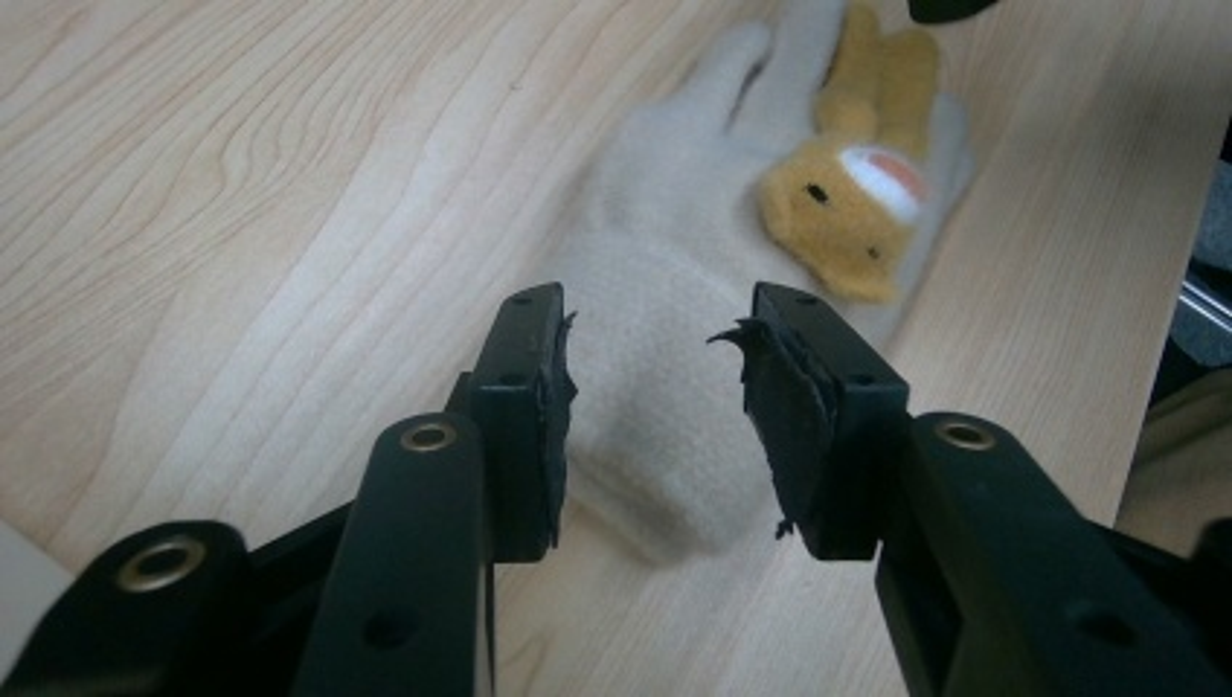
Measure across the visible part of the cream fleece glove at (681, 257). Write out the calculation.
Real size ≈ 14.9 cm
Opposite edges: (656, 558), (698, 64)
Size in the image = sqrt((698 - 656)^2 + (558 - 64)^2) = 496 px
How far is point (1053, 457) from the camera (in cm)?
19.3
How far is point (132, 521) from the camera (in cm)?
14.9
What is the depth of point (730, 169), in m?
0.164
